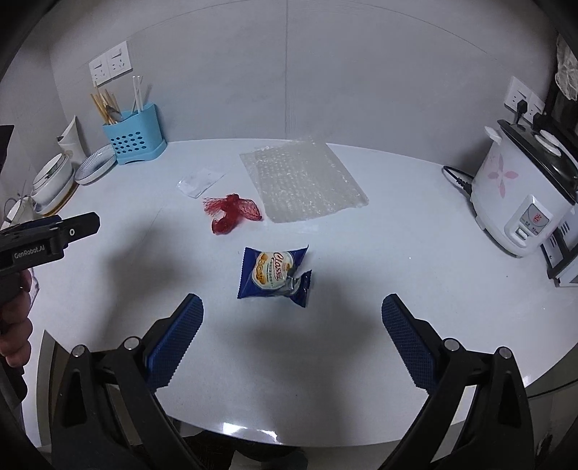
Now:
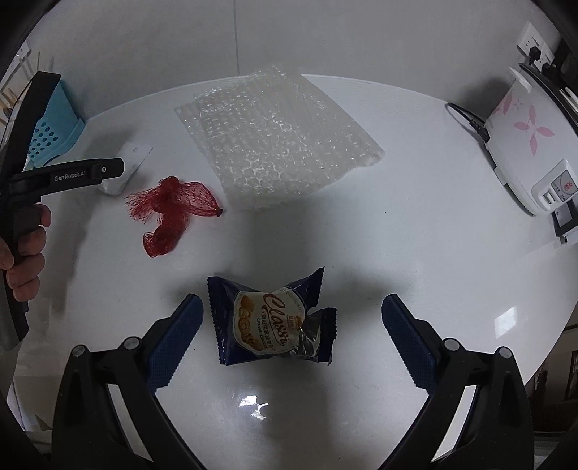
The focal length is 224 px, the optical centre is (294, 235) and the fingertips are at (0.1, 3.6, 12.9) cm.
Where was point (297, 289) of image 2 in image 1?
[291, 253]
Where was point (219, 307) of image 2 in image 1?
[247, 267]
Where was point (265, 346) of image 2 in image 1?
[267, 280]
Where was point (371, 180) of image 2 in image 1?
[356, 215]
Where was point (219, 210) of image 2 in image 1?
[260, 217]
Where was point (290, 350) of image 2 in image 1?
[281, 286]
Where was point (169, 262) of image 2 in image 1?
[225, 239]
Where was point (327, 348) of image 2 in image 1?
[302, 292]
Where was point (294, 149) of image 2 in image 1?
[310, 191]
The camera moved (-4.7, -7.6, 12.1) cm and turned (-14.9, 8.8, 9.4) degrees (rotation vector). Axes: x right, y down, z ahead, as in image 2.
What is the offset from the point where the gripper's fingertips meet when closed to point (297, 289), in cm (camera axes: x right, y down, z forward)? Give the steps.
Match in image 1: (291, 253)
Lens distortion: small
Corrected for the turn = (291, 253) rotated by (14.9, -8.8, -9.4) degrees = (254, 197)
Disparity in y = 197 - 289 = -92 px
Pixels from centre = 197 - 235 = -38 px
Depth = (focal length · move down - pixels from centre · move ahead) / disparity = (224 · (-7.6) - (-38) · 12.1) / (-92) = (-1702.4 - (-459.8)) / (-92) = -1242.6 / (-92) = 13.5 cm
Right of the camera = (x - centre x) · depth / focal length = (297 - 294) · 13.5 / 224 = 0.2 cm
Down from the camera = (y - centre y) · depth / focal length = (289 - 235) · 13.5 / 224 = 3.3 cm
From the fingertips = (right, down, depth) - fingertips = (0.2, 3.3, 13.5) - (0.1, 3.6, 12.9) = (0.1, -0.3, 0.6) cm
Between the fingers? maybe
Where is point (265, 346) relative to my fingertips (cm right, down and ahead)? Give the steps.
Match in image 1: (267, 280)
Lens distortion: too large to triangulate
Depth by eye ≈ 12.7 cm
Right of the camera ≈ -1.8 cm
Down from the camera ≈ 7.0 cm
From the fingertips = (right, down, depth) - fingertips = (-1.8, 7.0, 12.7) - (0.1, 3.6, 12.9) = (-1.9, 3.4, -0.2) cm
Between the fingers? no
